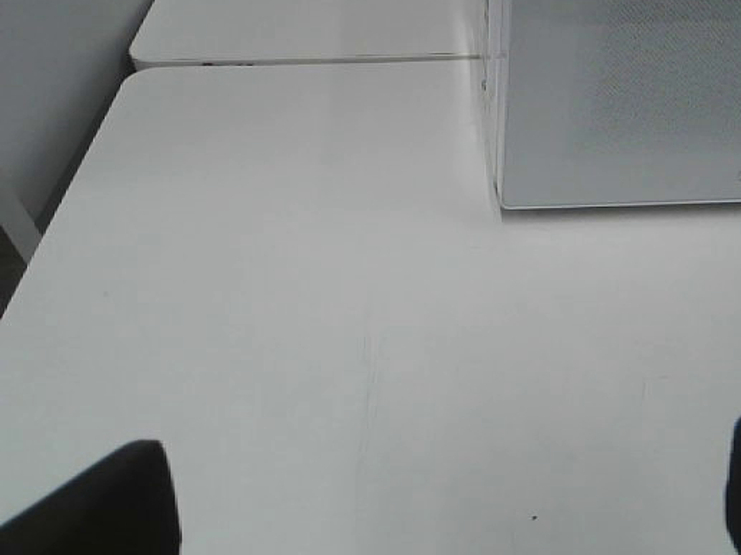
Query: how far in front of the tool tip is the microwave at (717, 108), along the approach
Result: around 38.3 centimeters
Query: How much should the hand move in the plane at right angles to the fingers to point right at the microwave at (717, 108)?
Result: right 17.9 centimeters and up 2.7 centimeters
